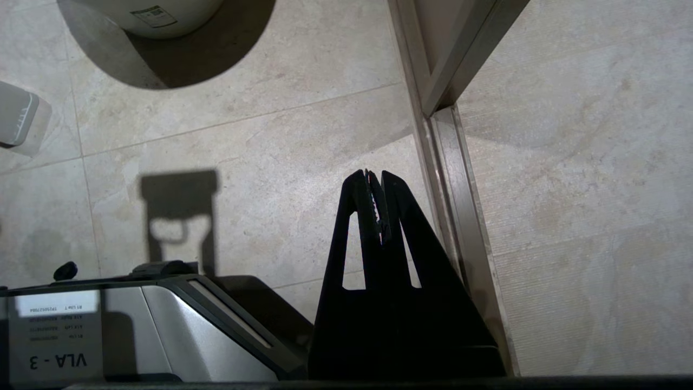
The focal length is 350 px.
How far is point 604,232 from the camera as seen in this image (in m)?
0.56

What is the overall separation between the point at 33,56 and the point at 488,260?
0.90 meters

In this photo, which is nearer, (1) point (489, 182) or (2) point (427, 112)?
(2) point (427, 112)

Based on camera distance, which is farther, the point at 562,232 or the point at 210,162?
the point at 210,162

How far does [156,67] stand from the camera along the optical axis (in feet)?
2.11

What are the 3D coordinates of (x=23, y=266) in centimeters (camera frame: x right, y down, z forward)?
(-59.4, 13.0, 63.5)

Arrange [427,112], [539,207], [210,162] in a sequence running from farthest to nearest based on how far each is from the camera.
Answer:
1. [210,162]
2. [539,207]
3. [427,112]

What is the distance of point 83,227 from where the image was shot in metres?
0.63

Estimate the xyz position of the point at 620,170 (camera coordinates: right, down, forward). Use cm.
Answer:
(44.5, -4.0, 56.9)

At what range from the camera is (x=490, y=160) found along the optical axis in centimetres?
57.6

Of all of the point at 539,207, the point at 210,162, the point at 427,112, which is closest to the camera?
the point at 427,112

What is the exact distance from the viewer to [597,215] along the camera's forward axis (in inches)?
22.30

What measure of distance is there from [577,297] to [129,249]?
30.24 inches

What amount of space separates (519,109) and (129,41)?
0.71 m

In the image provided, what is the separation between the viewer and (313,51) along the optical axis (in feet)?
2.06

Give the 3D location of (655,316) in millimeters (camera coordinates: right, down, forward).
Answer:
(494, 195, 558)

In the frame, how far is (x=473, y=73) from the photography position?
1.349 ft

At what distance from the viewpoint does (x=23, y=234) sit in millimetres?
639

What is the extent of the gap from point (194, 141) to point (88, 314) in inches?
13.66

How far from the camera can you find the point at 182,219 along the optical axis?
2.041ft

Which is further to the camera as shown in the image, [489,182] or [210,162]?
[210,162]

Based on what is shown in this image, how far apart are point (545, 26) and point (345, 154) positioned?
40.1 cm

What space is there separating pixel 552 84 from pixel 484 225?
26.7cm
